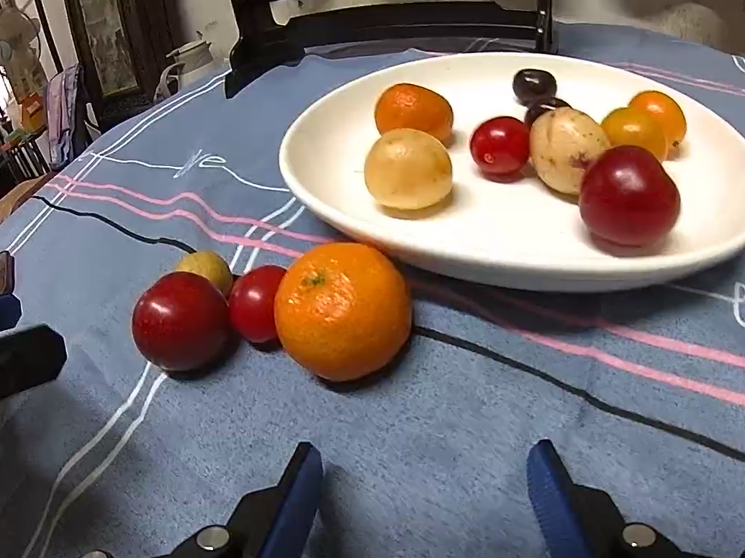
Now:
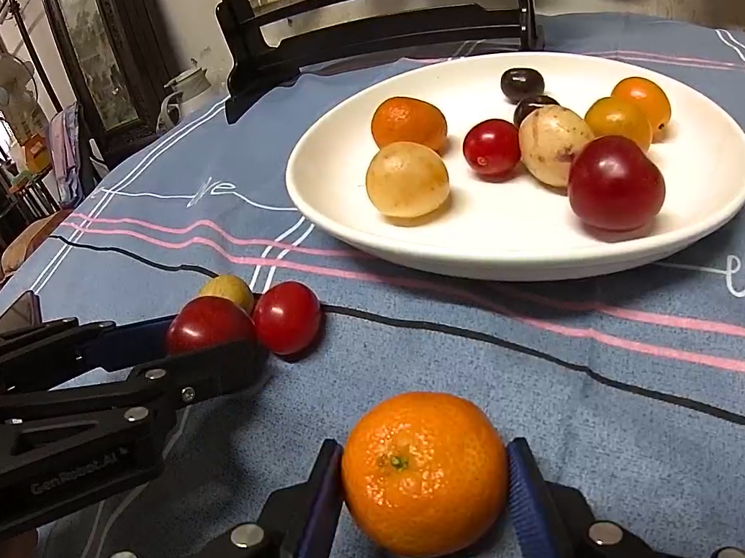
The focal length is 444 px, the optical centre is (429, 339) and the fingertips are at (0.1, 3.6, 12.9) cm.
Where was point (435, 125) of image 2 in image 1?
[442, 116]
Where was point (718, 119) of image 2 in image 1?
[734, 142]
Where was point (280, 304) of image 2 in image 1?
[258, 288]
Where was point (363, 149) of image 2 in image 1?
[363, 134]
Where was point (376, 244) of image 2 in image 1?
[370, 233]
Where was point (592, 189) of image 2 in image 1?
[607, 199]
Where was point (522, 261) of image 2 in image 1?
[526, 267]
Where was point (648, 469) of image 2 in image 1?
[642, 507]
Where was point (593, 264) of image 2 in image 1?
[601, 278]
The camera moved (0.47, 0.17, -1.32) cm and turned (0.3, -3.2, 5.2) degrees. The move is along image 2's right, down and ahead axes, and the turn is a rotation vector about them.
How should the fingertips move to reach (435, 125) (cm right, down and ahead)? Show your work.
Match in image 1: (442, 116)
Lens distortion: too large to triangulate
Depth by eye ≈ 22.9 cm
Right of the camera ≈ 0.3 cm
Down from the camera ≈ -12.0 cm
Offset = (right, down, depth) - fingertips = (0.3, -12.0, 22.9) - (0.1, 3.6, 12.9) = (0.2, -15.6, 10.0) cm
If I closed now, would that point be between the fingertips? no
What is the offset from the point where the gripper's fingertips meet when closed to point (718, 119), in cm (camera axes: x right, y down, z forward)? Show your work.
Match in image 1: (734, 142)
Lens distortion: large, but it has little effect on this depth
Without the rotation = (734, 142) rotated by (-0.3, 3.2, -5.2) degrees = (751, 108)
Disparity in x = 751 - 718 = 33 px
Pixels from centre = 751 - 429 = 322 px
Depth = (focal length × move right - pixels from centre × move ahead) / disparity = (444 × 0.47 - 322 × (-1.32)) / 33 = (208.68 - (-425.04)) / 33 = 633.72 / 33 = 19.2 cm
Right of the camera ≈ 16.6 cm
Down from the camera ≈ -12.7 cm
Offset = (right, down, depth) - fingertips = (16.6, -12.7, 19.2) - (0.1, 3.6, 12.9) = (16.5, -16.3, 6.3) cm
If I closed now, would that point be between the fingertips? no
